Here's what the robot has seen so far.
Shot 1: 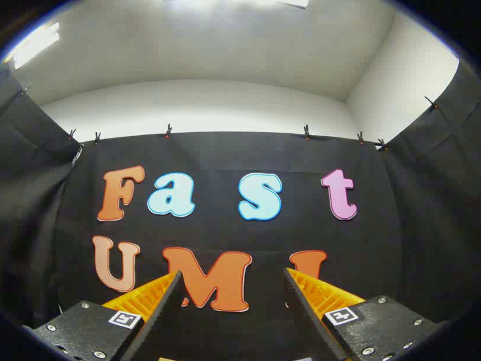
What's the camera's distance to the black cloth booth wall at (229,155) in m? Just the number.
0.891

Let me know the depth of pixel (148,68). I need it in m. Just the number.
1.912

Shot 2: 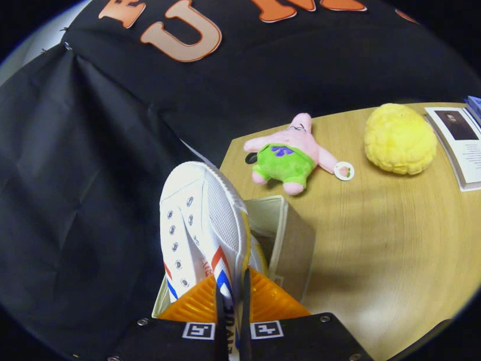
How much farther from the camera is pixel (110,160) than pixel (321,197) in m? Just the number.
0.278

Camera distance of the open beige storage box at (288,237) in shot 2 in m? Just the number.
0.222

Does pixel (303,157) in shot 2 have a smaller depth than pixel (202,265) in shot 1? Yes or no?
yes

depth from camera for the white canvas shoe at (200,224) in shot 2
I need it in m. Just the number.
0.134

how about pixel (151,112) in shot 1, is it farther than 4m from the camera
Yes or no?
no

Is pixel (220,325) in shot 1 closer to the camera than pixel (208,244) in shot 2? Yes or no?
no

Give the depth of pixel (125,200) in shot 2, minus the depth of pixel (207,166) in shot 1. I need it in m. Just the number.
-0.150

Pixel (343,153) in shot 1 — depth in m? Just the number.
0.916

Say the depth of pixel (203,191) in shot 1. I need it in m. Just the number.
0.795

